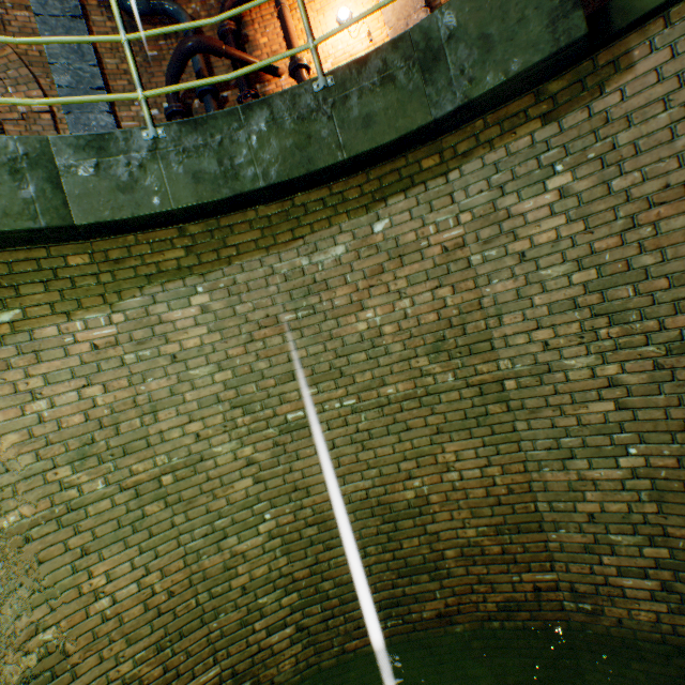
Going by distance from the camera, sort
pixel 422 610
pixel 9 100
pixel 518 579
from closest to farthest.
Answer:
pixel 9 100
pixel 518 579
pixel 422 610

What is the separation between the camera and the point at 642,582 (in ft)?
8.89

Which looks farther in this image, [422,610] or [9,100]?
[422,610]

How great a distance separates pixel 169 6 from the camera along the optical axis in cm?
572

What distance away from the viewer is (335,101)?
2.74 m

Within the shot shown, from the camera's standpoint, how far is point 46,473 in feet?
8.67

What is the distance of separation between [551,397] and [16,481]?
418cm

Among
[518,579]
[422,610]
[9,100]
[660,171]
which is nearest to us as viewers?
[660,171]

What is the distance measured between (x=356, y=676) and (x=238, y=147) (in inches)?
196

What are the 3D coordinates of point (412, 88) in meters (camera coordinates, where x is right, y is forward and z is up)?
(0.53, 2.59, 1.92)

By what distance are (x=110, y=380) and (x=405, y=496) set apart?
281 cm

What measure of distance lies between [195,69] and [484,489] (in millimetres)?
7617

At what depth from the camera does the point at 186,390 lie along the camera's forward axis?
3.07 m

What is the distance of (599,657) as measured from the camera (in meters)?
2.94

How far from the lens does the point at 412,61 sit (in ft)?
8.41

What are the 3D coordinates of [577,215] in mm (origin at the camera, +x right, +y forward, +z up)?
(1735, 2529, 937)

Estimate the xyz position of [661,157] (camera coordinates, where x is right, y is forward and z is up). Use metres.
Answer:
(2.06, 2.21, 1.19)

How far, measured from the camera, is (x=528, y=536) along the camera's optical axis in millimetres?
3029

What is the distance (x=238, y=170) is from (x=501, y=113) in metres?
2.13

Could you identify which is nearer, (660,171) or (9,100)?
(660,171)

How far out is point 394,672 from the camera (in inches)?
132

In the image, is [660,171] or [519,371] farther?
[519,371]

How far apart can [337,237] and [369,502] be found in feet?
8.29
